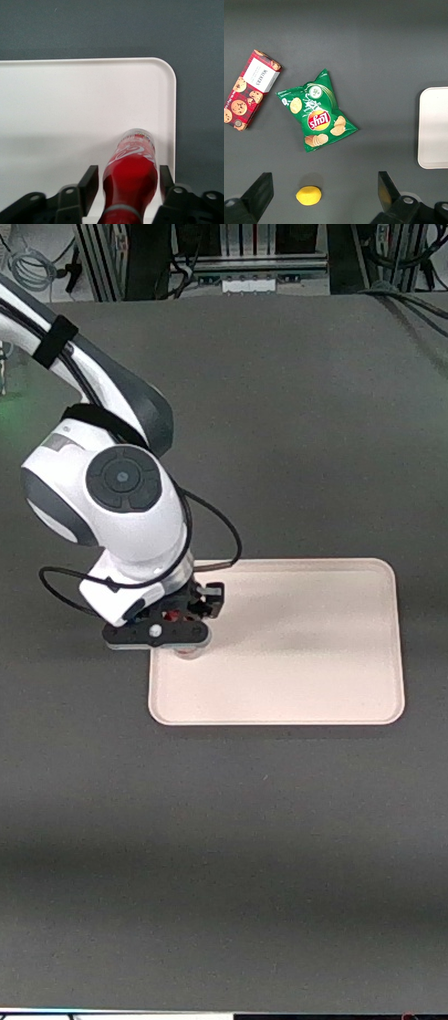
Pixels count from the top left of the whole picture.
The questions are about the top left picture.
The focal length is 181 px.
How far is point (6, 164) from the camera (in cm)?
29.0
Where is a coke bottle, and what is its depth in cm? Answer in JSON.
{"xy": [128, 174], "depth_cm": 14.8}
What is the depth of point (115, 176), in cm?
14.9
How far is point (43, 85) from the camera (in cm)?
27.4
